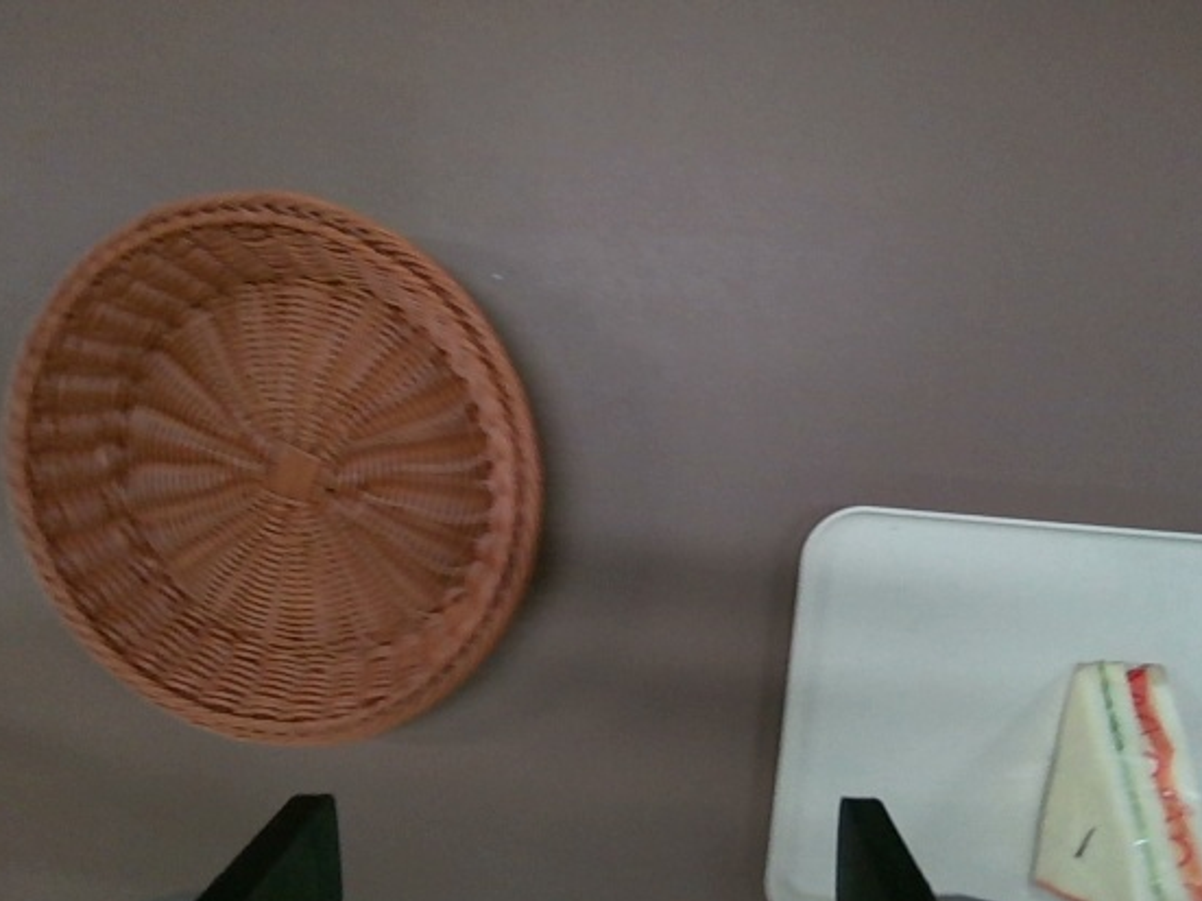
Q: What distance separates the tray at pixel <941, 627> from the reddish-brown wicker basket at pixel <275, 463> (centimetres)? Leave out the unit.
A: 39.6
Q: Planning a pinch grasp on the reddish-brown wicker basket at pixel <275, 463>: how wide is it (centimetres)? Leave out the unit.
A: 28.7
Q: the depth at the reddish-brown wicker basket at pixel <275, 463> (centimetres)? Leave out the unit.
A: 48.4
